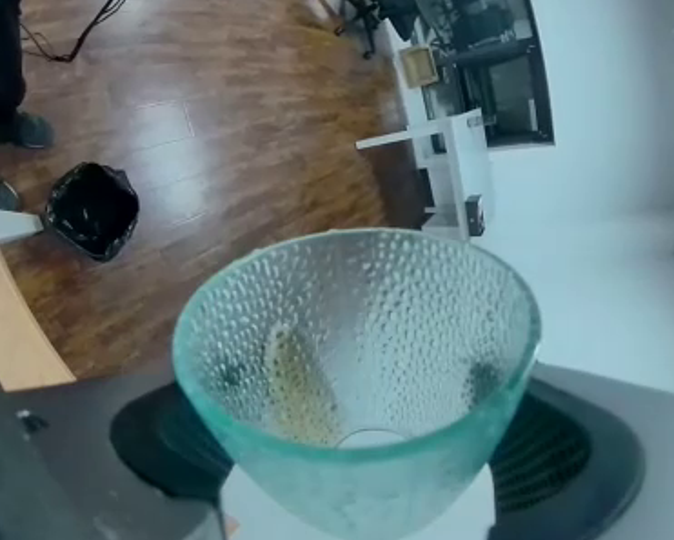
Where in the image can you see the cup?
(353, 324)

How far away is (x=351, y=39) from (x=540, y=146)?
1.833m

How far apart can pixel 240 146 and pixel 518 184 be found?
2.277 m

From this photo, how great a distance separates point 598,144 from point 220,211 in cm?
272.4

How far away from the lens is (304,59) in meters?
1.428

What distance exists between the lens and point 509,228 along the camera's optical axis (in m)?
2.304

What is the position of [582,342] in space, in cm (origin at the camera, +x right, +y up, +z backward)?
(126.6, -44.3, -113.8)

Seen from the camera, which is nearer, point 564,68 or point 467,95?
point 564,68

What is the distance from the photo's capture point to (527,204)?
82.21 inches

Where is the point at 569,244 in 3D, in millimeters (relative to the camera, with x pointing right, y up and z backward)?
(1866, 134, -1773)

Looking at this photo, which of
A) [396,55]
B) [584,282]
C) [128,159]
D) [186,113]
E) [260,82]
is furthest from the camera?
[396,55]

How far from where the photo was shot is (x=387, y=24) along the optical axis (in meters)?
2.006

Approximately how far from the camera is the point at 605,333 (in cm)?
109.4

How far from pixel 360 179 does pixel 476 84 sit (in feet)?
6.155

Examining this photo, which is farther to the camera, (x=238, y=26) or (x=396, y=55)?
(x=396, y=55)

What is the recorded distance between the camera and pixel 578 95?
54.47 inches

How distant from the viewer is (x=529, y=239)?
81.10 inches

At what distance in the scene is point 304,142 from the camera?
1529 mm
